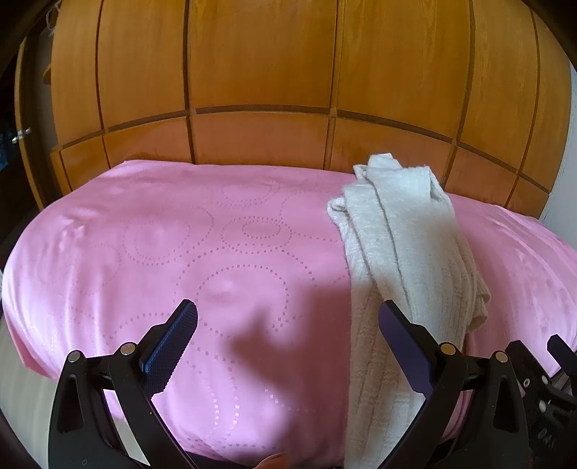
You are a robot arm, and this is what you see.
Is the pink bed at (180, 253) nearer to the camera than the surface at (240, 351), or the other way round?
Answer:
surface at (240, 351)
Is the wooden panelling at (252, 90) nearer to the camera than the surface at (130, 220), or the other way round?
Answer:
surface at (130, 220)
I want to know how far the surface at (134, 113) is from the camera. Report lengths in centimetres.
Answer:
38.2
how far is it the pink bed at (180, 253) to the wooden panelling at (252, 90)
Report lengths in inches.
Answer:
13.6
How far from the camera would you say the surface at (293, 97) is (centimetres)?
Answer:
37.5
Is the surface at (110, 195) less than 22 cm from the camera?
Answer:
No.
